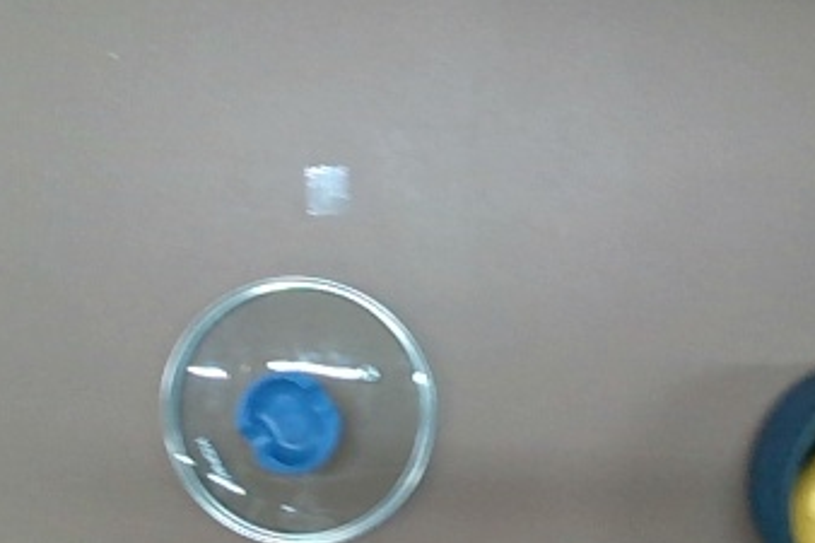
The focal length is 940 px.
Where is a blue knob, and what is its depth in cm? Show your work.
Pixel: (288, 413)
Opposite edges: (263, 379), (318, 467)
Span in the image = sqrt((318 - 263)^2 + (467 - 379)^2) = 104 px
True span: about 6.0 cm
Distance = focal length * true span / span in the image = 940 * 6.0 / 104 = 54.2 cm
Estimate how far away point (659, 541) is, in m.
0.599
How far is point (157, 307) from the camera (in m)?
0.597
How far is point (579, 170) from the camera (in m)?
0.591
